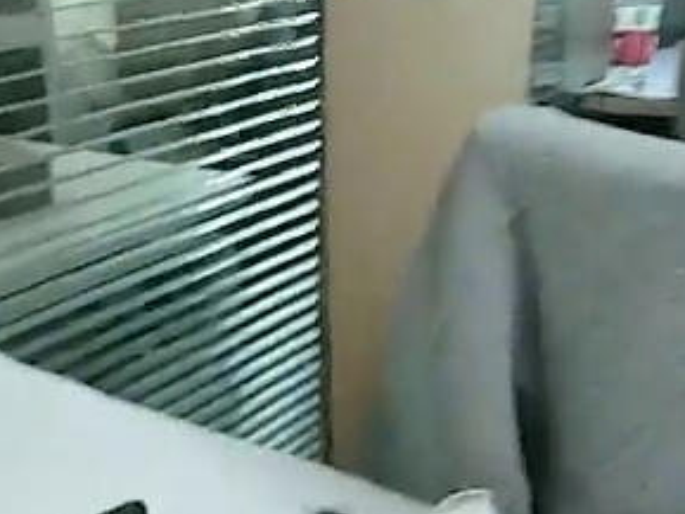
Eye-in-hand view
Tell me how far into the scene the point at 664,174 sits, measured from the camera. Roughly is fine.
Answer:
423 mm
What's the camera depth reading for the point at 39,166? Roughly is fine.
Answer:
917 mm
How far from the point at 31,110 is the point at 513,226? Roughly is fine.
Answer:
549 mm
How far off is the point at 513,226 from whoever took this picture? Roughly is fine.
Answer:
479 mm
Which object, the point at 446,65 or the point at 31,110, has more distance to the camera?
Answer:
the point at 446,65
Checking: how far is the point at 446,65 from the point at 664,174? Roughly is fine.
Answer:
654 mm
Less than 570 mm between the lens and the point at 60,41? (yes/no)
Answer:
no
